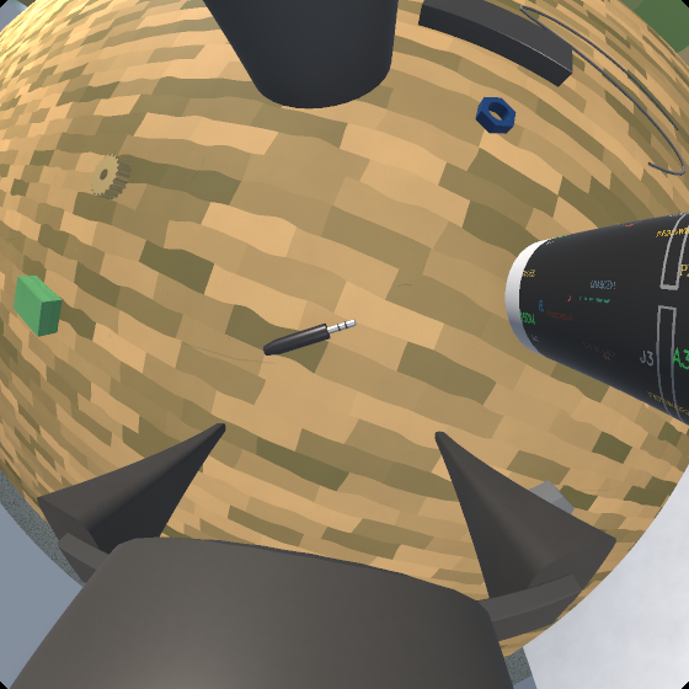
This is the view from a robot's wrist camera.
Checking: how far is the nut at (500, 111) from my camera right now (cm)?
11.4 cm
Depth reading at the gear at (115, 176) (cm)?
12.3 cm
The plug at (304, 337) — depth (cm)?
14.0 cm
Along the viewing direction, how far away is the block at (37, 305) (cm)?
13.4 cm
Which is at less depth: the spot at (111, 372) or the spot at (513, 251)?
the spot at (513, 251)
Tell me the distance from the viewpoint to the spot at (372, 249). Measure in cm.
13.8 cm
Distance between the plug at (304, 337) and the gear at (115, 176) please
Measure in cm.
15.6 cm
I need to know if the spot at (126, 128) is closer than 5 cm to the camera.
no
